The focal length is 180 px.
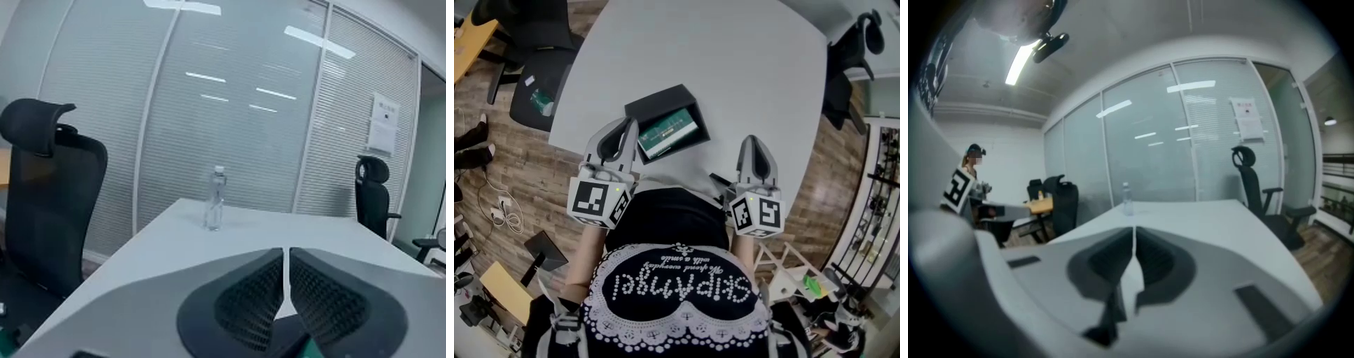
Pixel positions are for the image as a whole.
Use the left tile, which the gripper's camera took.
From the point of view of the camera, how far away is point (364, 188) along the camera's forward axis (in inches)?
33.76

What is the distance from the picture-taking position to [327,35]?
3.148ft

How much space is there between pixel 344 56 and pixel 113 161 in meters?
1.818

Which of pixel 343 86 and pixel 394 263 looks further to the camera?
pixel 343 86

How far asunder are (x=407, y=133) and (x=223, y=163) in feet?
5.295

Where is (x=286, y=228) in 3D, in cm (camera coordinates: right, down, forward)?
(26.2, 21.8, 74.6)

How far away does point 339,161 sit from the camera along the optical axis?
112.7 cm

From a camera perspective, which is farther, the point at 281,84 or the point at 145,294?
the point at 281,84

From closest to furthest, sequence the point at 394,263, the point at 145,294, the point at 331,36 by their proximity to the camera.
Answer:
the point at 145,294 < the point at 394,263 < the point at 331,36

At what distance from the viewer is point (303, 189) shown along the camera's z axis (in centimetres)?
118.1

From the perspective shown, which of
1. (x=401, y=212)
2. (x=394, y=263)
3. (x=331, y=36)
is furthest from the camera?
(x=401, y=212)

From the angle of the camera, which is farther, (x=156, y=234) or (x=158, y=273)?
(x=156, y=234)

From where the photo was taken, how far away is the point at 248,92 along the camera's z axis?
3.596ft

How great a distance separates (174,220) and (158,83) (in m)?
0.898

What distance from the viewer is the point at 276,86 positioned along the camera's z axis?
1071 millimetres

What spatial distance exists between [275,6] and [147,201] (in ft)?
5.360

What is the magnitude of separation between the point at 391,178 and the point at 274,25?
1575 millimetres

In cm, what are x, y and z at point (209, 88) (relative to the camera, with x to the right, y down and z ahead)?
(-10.7, -56.8, 111.0)

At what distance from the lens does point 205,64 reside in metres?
1.085

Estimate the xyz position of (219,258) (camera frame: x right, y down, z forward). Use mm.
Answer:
(-17, 223, 512)

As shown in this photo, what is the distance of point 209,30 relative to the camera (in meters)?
1.041

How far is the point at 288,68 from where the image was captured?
41.05 inches

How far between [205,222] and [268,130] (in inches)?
29.00
